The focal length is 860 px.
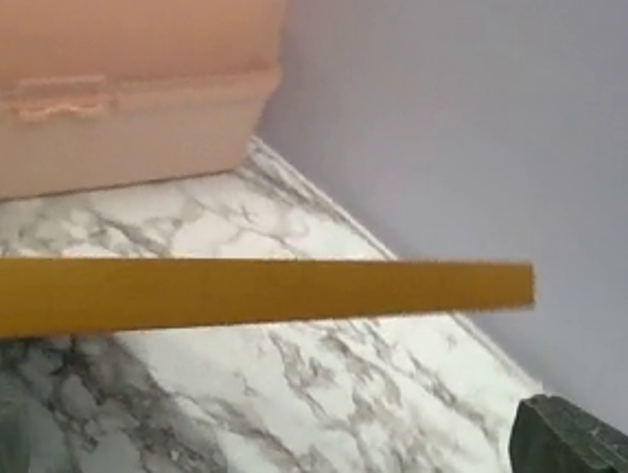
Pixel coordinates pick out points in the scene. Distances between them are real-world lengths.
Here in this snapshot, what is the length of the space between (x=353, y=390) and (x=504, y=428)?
0.419 ft

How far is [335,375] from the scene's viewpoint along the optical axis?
0.690 metres

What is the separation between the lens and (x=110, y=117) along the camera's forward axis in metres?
0.725

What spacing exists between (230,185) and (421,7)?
9.85 inches

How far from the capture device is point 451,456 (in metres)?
0.654

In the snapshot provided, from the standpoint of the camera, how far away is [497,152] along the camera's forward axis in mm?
720

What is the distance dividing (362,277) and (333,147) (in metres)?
0.579

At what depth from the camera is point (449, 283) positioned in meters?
0.329

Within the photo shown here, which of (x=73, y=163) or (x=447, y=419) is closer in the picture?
(x=447, y=419)

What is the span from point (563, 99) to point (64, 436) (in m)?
0.441

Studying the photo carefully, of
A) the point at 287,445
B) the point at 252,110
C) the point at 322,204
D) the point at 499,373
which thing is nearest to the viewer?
the point at 287,445

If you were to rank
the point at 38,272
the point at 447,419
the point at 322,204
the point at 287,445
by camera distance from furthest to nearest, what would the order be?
the point at 322,204 > the point at 447,419 > the point at 287,445 > the point at 38,272

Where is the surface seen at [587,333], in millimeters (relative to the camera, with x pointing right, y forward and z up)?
(224, 704, -81)

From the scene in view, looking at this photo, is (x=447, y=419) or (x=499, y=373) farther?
(x=499, y=373)

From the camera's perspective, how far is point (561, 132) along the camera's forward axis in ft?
2.202

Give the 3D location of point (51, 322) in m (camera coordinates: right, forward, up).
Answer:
(-0.067, 0.217, -0.022)

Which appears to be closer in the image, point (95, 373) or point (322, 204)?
point (95, 373)

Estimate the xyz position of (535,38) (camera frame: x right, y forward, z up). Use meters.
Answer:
(0.167, 0.666, 0.149)

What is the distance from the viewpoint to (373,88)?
804 mm

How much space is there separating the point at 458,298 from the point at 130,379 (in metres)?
0.365

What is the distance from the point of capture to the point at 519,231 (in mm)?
727

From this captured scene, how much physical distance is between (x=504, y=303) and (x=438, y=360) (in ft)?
1.280

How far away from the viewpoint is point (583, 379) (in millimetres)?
719
